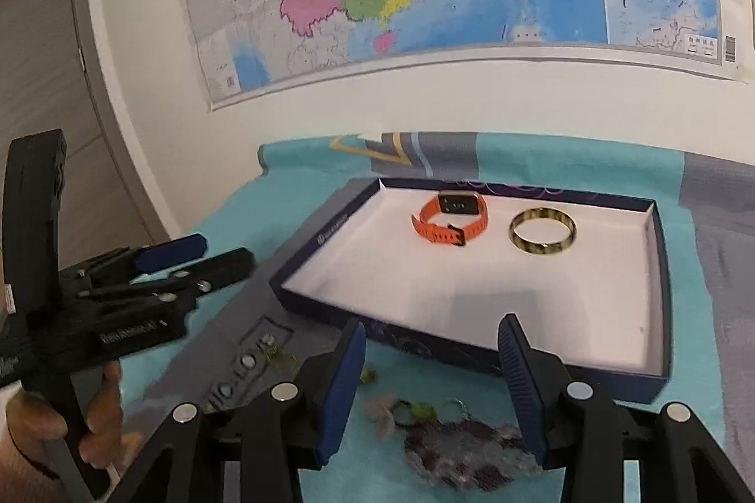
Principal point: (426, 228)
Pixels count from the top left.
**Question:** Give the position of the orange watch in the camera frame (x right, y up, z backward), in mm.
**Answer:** (19, 37, -345)

